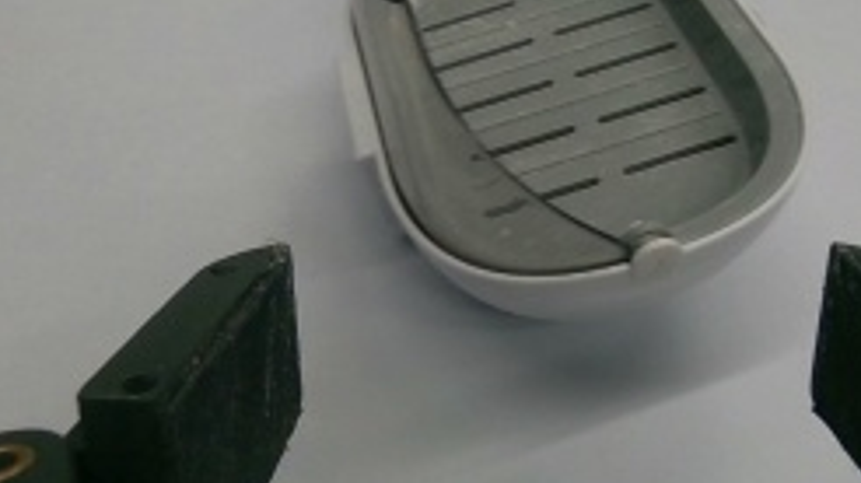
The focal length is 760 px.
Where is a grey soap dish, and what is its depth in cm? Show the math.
Pixel: (575, 106)
Opposite edges: (345, 83), (798, 120)
Size in pixels = sqrt((798 - 345)^2 + (120 - 83)^2) = 455 px
Physical size ≈ 9.9 cm
Distance from the camera = focal length * physical size / size in pixels = 760 * 9.9 / 455 = 16.5 cm
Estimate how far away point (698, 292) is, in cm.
19.1
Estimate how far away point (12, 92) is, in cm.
21.1
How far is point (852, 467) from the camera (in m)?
0.165
